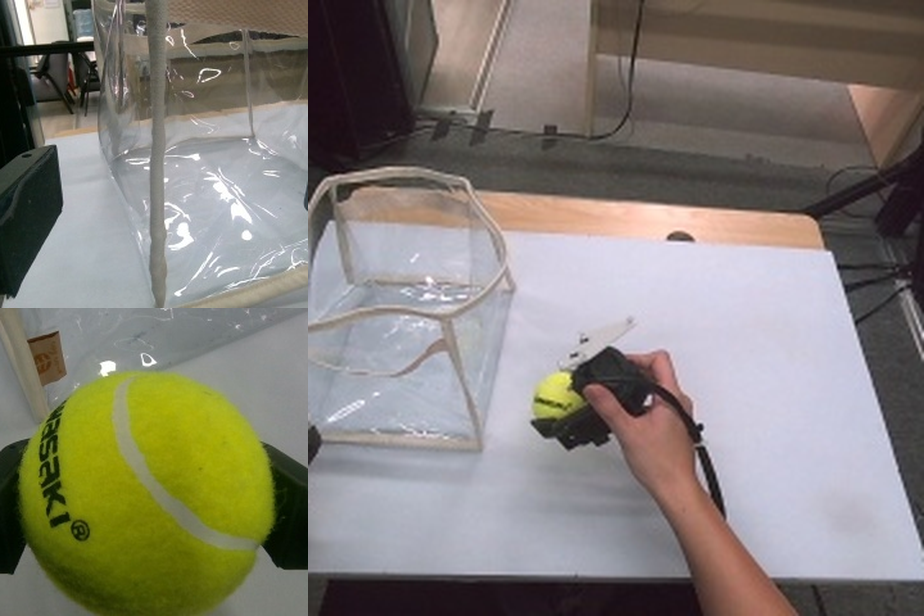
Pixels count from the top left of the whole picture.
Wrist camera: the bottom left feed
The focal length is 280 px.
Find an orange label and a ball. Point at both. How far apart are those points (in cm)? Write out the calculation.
Orange label: pixel (49, 358), depth ≈ 14.9 cm
Ball: pixel (145, 494), depth ≈ 5.9 cm
Difference across the image ≈ 7.5 cm
Depth difference = 14.9 − 5.9 = 9.0 cm
Total distance = √(difference across the image² + depth difference²) = √(7.5² + 9.0²) = 11.7 cm
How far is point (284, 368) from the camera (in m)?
0.18
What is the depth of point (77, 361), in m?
0.20
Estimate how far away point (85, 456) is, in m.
0.06
